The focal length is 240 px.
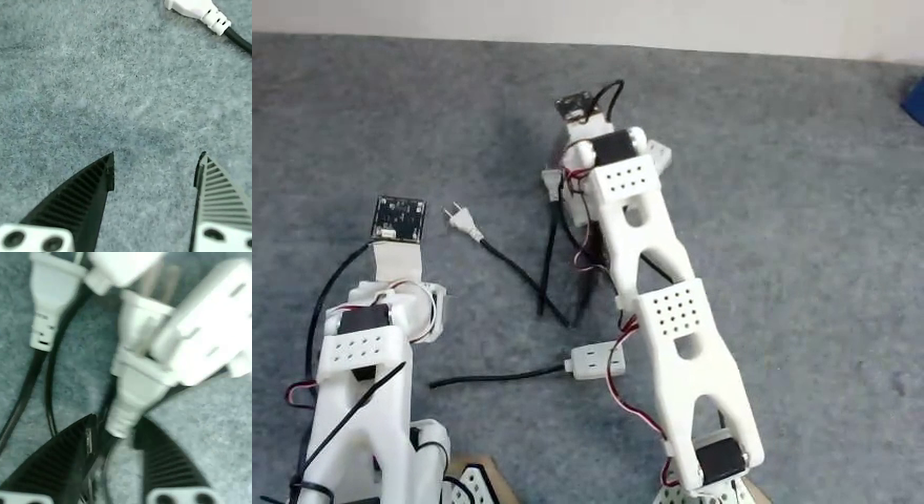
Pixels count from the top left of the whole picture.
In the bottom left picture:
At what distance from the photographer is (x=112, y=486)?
0.141 metres

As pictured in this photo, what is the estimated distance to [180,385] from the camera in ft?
0.404

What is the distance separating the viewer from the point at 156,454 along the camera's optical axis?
3.80 inches

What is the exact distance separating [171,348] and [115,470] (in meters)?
0.081

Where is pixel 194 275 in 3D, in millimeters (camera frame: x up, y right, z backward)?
(46, 30, -107)

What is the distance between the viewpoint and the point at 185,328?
0.092 m

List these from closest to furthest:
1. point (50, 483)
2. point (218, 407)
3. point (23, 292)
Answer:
1. point (50, 483)
2. point (23, 292)
3. point (218, 407)

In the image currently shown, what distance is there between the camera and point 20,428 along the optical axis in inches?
4.97

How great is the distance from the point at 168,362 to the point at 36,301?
6.0cm

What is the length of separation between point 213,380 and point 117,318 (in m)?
0.058

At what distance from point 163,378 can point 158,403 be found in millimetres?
31

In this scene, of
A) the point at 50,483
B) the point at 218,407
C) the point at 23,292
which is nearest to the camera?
the point at 50,483

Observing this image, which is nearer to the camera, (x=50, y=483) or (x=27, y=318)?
(x=50, y=483)

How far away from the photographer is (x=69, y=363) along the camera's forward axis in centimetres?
11.7

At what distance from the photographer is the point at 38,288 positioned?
9.4cm

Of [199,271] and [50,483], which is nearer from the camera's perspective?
[50,483]

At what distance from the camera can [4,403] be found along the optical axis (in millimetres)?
121

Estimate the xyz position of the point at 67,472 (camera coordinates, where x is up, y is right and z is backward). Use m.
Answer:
(-0.035, -0.022, -0.087)

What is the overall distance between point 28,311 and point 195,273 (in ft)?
0.254

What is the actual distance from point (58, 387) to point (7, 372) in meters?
0.026

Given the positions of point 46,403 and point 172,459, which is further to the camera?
point 46,403

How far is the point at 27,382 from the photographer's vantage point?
0.116 metres

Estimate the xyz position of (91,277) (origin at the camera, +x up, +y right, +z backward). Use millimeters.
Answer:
(39, -13, -92)
